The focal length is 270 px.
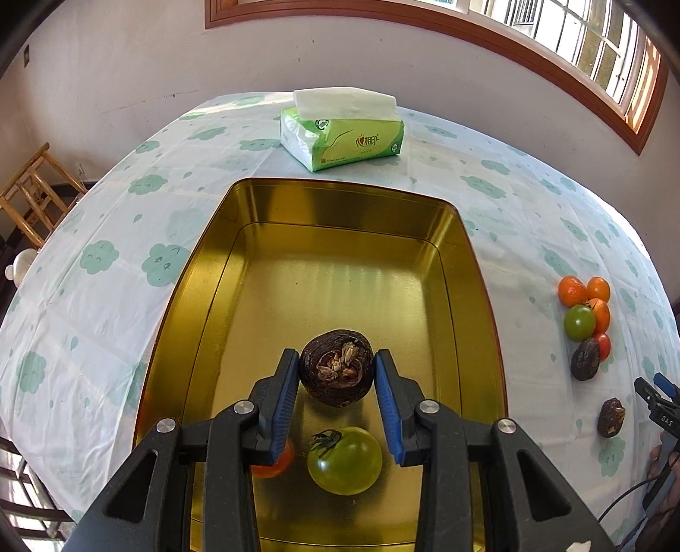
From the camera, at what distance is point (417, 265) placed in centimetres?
21.6

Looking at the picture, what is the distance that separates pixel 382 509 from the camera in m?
0.11

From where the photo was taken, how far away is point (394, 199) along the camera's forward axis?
19.9 cm

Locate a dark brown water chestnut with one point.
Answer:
(337,373)

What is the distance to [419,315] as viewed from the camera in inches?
7.39

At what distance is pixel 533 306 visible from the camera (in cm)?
20.4

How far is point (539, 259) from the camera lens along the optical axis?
0.802ft

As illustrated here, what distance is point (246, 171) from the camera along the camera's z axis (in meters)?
0.28

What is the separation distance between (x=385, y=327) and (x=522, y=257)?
18.9cm

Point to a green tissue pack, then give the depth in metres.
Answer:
(342, 130), 0.263 metres

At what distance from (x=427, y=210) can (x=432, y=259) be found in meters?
0.04

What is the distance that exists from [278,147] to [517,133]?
2.418 feet

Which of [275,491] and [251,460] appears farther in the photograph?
[275,491]

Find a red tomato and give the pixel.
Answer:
[272,464]

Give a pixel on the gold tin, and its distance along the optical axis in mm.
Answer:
[339, 276], 202 mm

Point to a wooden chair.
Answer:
(33,190)

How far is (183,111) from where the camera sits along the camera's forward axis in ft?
2.46

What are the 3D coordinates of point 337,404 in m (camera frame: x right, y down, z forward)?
(-0.001, 0.059, 0.112)

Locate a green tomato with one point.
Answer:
(344, 460)

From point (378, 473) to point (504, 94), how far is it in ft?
2.91

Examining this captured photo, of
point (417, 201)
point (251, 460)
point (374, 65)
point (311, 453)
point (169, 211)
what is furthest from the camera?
point (374, 65)

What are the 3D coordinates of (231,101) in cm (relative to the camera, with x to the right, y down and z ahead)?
(-23.6, -38.8, 45.9)

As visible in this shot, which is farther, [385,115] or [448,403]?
[385,115]
